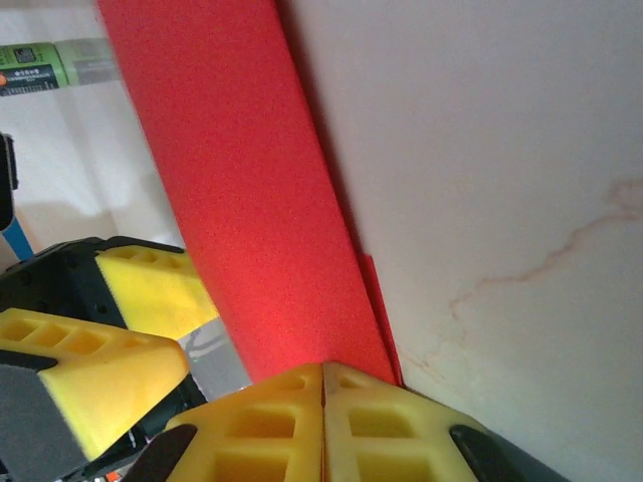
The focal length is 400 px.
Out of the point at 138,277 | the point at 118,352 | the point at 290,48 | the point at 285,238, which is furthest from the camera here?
the point at 138,277

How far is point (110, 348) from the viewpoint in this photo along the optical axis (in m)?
0.13

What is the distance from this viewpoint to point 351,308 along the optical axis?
79 millimetres

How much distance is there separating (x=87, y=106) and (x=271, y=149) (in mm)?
563

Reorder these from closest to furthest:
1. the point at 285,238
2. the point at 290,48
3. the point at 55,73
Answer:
1. the point at 290,48
2. the point at 285,238
3. the point at 55,73

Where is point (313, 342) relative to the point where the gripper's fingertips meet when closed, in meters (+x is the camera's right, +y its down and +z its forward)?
(-0.003, -0.008, 0.005)

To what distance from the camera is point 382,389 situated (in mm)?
76

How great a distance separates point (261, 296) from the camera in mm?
116

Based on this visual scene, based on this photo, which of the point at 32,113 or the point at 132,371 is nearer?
the point at 132,371

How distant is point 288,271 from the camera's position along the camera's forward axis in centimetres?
9.6

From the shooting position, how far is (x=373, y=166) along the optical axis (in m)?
0.06

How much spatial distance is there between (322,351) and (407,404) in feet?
0.10

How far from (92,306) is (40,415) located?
79mm

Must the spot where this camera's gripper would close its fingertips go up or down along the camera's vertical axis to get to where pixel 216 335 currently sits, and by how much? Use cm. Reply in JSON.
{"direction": "down", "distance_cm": 3.4}

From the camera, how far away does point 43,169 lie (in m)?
0.61

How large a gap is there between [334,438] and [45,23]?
589 mm

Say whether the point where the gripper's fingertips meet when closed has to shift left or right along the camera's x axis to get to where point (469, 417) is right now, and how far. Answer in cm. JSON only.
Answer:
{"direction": "right", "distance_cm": 2.4}

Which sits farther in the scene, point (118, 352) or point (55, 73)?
point (55, 73)

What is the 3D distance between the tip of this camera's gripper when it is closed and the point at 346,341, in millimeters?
15

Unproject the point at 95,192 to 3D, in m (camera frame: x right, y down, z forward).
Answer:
(-0.374, -0.082, 0.656)

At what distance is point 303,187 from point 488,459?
0.05 m

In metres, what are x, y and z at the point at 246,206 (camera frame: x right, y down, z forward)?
(-0.019, -0.009, 0.101)

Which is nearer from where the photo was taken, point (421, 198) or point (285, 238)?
point (421, 198)

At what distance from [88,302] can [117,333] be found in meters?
0.07

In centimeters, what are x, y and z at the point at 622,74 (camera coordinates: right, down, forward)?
(2.5, -1.4, 3.2)

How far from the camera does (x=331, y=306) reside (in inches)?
3.36

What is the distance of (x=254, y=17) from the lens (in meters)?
0.07
